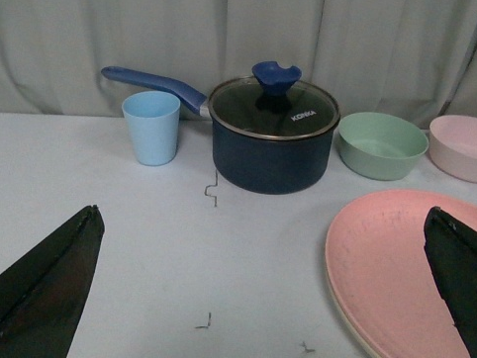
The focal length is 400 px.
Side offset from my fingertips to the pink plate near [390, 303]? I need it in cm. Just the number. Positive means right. +14.8
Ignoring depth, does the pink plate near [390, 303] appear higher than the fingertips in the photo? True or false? false
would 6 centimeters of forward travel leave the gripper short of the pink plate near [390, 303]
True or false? true
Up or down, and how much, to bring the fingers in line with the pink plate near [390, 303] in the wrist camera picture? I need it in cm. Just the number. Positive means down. +25.0
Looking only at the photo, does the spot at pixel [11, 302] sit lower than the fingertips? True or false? true
